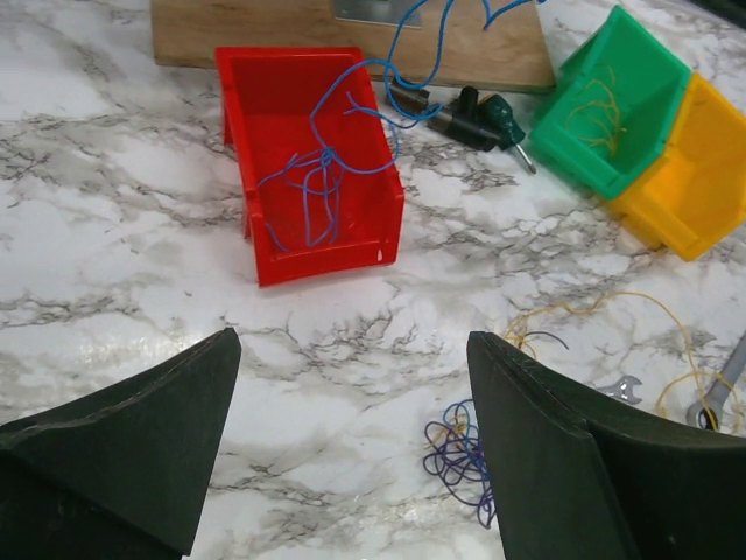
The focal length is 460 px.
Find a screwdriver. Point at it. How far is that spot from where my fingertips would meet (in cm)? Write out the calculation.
Where the fingertips would meet: at (356, 343), depth: about 14.9 cm
Screwdriver: at (495, 113), depth: about 47.9 cm
Forward = object depth - fingertip depth = 47.9 - 14.9 = 33.0 cm
Right of the fingertips: about 13.3 cm
Down from the fingertips: about -20.0 cm
Straight-line distance = sqrt(forward^2 + right^2 + down^2) = sqrt(33.0^2 + 13.3^2 + (-20.0)^2) = 40.8 cm
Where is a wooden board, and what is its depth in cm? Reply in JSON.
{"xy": [506, 57], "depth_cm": 52.6}
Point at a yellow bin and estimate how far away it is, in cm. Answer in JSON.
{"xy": [688, 201], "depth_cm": 56.8}
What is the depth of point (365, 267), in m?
0.393
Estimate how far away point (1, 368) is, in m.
0.317
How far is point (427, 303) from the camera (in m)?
0.432
